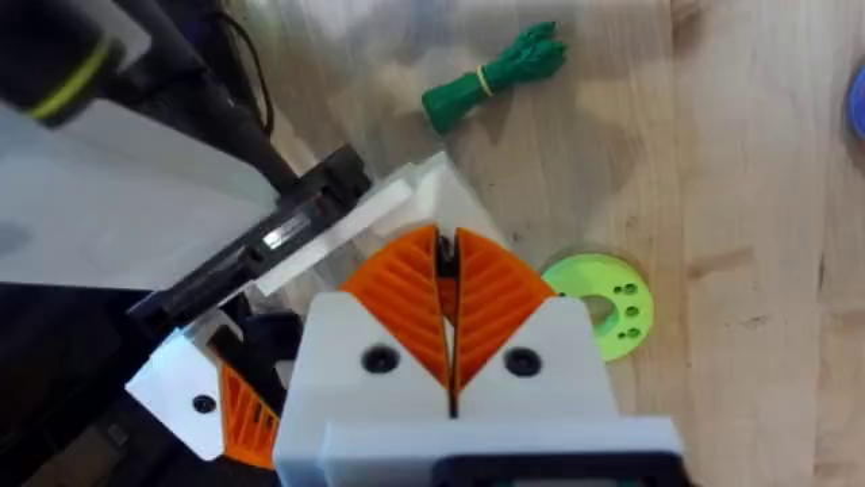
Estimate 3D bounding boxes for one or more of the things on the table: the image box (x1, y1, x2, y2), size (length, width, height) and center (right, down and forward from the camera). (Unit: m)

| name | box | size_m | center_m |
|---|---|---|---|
| green cable tie bundle | [422, 22, 566, 135] | [0.095, 0.030, 0.027] | [0.040, -0.108, 0.324] |

